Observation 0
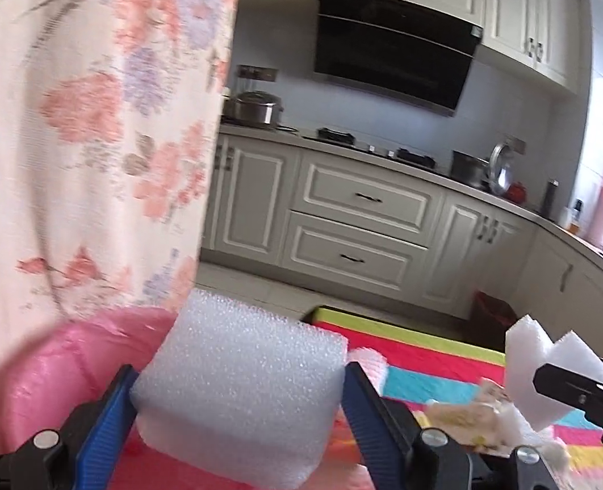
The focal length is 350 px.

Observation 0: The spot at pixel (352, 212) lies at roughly 1.74 m from the camera.
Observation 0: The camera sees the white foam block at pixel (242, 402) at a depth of 0.10 m.
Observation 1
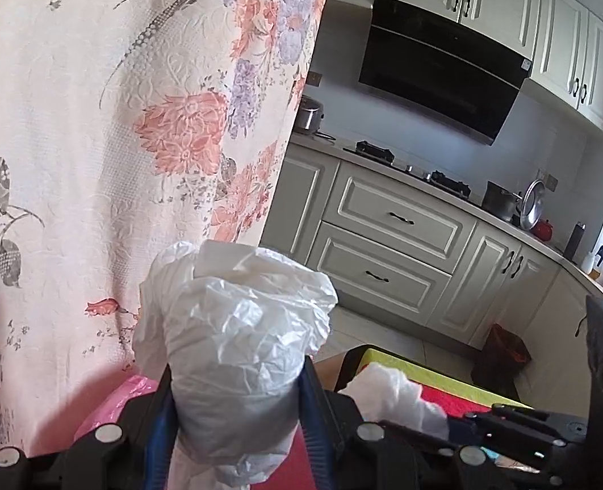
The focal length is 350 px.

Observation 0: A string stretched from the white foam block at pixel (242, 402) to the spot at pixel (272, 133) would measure 1.69 m.
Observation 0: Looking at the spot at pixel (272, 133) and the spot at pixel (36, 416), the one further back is the spot at pixel (272, 133).
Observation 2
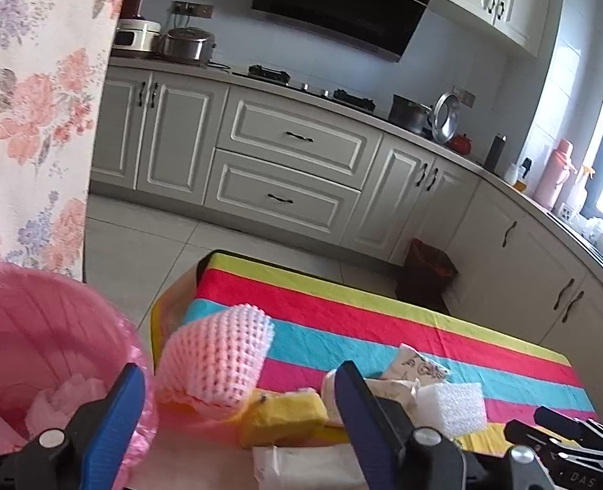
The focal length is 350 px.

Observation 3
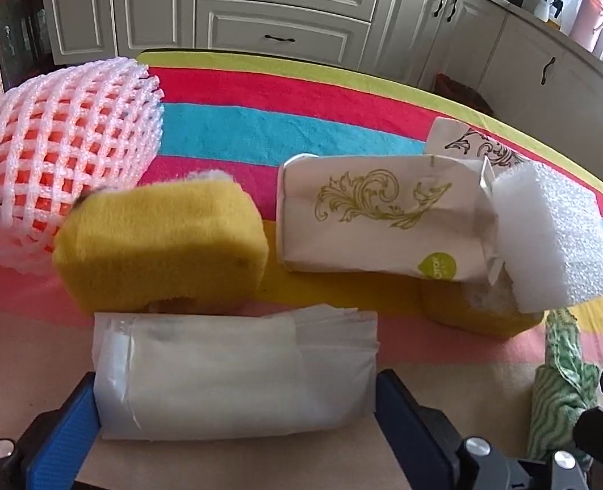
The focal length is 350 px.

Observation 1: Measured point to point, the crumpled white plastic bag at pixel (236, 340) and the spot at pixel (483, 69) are 2.09 m apart.
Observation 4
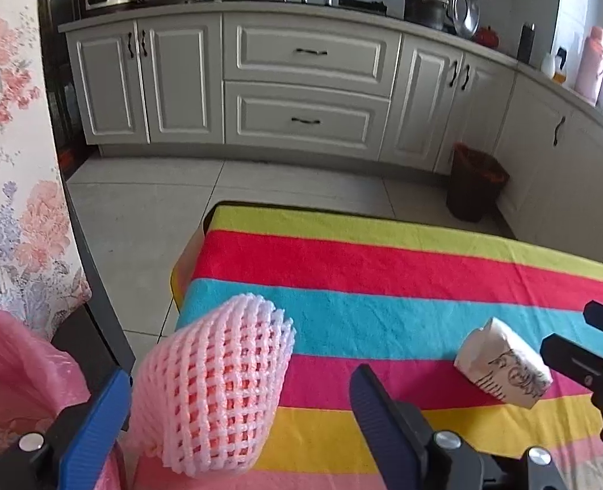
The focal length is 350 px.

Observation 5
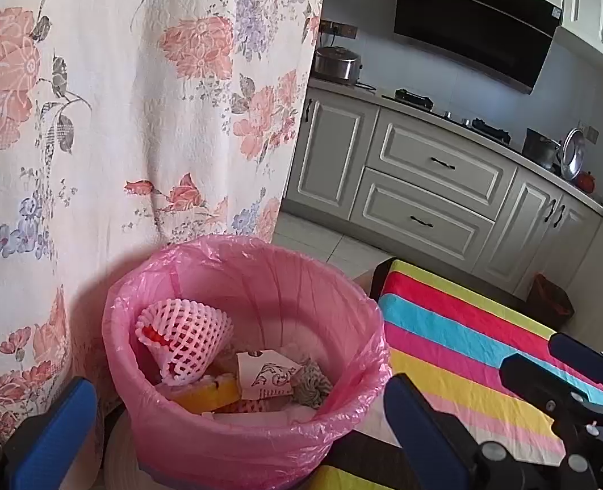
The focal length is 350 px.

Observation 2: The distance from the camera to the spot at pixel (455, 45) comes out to 1.80 m.
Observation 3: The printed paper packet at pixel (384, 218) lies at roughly 0.14 m from the camera.
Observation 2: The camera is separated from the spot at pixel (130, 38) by 1.43 m.
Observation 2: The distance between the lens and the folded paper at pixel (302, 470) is 0.23 m.
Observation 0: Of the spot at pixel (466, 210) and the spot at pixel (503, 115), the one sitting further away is the spot at pixel (503, 115).
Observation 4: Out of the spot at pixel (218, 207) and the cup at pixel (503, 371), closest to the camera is the cup at pixel (503, 371).
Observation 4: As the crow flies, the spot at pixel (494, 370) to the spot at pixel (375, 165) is 1.55 m.
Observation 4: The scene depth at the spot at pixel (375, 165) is 1.68 m.
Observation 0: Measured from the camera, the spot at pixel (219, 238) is 1.90 m away.
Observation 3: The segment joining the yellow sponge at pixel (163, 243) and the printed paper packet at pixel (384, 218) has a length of 0.09 m.
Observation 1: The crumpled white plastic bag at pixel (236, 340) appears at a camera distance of 0.09 m.
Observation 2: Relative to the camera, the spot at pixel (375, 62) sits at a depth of 1.88 m.
